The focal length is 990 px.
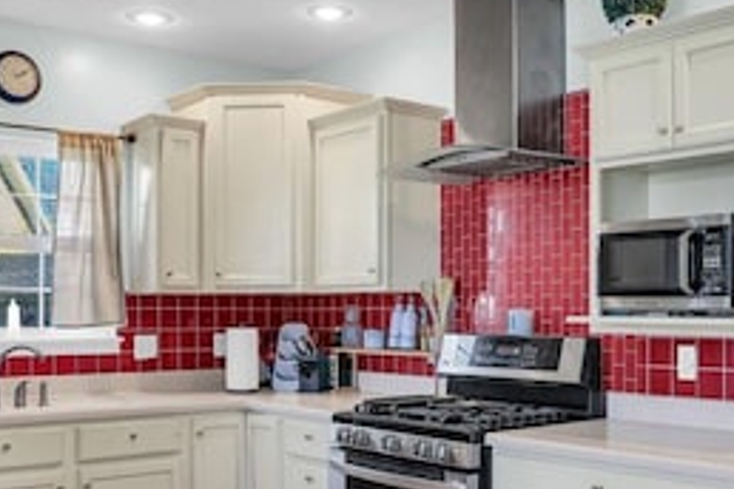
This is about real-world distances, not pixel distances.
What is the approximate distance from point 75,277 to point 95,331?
265 millimetres

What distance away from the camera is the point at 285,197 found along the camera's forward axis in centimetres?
456

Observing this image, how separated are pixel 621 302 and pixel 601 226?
28cm

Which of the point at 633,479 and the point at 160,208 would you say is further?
the point at 160,208

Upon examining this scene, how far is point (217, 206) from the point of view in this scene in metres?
4.62

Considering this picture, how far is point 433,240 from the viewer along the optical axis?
4358 mm

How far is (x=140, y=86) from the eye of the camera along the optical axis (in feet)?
16.2

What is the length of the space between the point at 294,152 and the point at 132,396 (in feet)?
4.32

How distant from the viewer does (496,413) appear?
338 centimetres

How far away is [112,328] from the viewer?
470cm

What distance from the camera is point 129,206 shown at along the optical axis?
471 cm

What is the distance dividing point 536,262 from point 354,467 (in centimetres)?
108

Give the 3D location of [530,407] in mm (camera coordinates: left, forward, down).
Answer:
(-604, 3573, 604)

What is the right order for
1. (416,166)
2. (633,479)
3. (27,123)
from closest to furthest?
(633,479)
(416,166)
(27,123)

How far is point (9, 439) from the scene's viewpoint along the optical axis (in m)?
3.76

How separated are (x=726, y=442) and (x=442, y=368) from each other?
4.60 ft

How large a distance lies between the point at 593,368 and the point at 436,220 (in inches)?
43.9

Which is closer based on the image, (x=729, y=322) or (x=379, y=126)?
(x=729, y=322)

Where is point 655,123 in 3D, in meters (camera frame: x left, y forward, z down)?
(-0.90, 3.08, -0.37)

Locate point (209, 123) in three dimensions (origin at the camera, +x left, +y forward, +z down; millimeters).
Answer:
(705, 4641, -536)

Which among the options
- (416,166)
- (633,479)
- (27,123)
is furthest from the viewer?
(27,123)

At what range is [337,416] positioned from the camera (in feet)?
12.2

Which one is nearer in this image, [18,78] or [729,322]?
[729,322]
